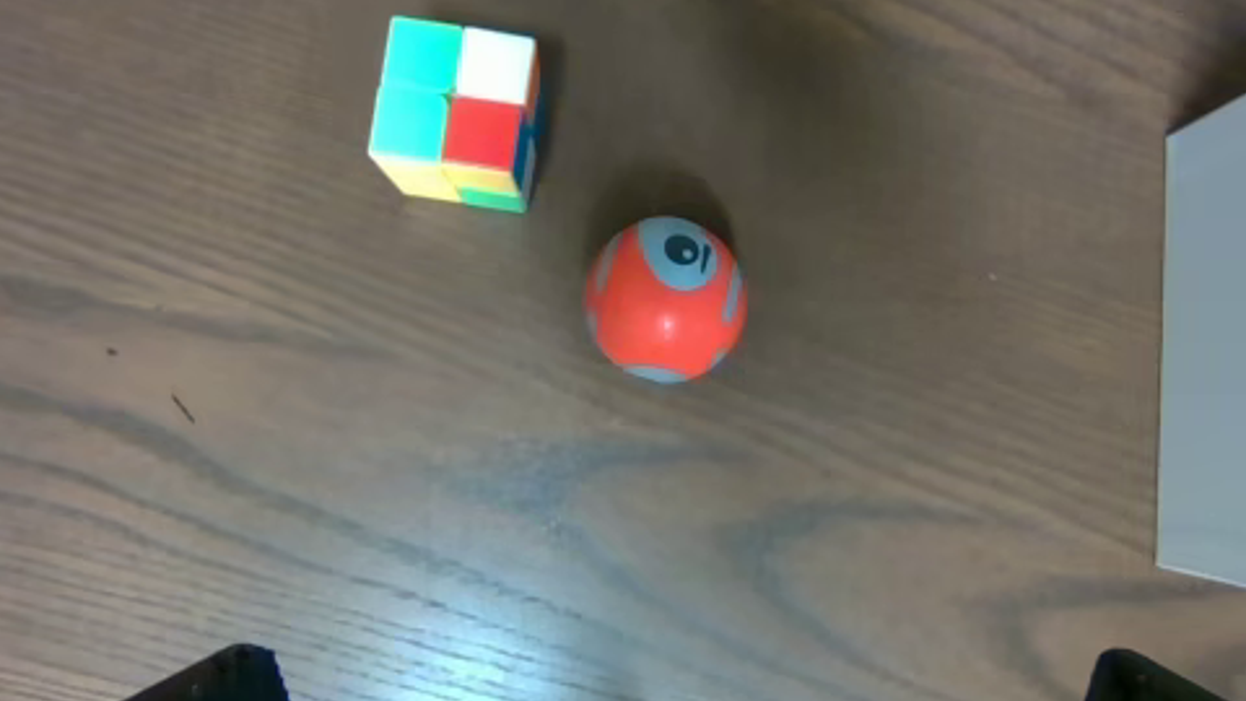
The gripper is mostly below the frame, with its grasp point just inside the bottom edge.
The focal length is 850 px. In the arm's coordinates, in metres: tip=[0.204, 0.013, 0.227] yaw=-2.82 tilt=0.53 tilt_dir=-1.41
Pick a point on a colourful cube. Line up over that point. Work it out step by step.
Colourful cube: pixel (460, 105)
Going straight down, the gripper lands at: (608, 523)
Error right in the image: about -0.055 m
Error up in the image: about 0.145 m
Image right, in the arm's axes = (cos(yaw), sin(yaw)) = (cos(-2.82), sin(-2.82)) = (-0.949, -0.316)
Image up, in the arm's axes = (-sin(yaw), cos(yaw)) = (0.316, -0.949)
Move = error right * image right + error up * image up = -0.055 * (-0.949, -0.316) + 0.145 * (0.316, -0.949) = (0.098, -0.120) m
Goal = tip + move = (0.204, 0.013) + (0.098, -0.120) = (0.302, -0.107) m
Length of the move = sqrt(0.098^2 + (-0.120)^2) = 0.155 m
Already lined up (within 0.02 m)? 0.155 >= 0.02, so no
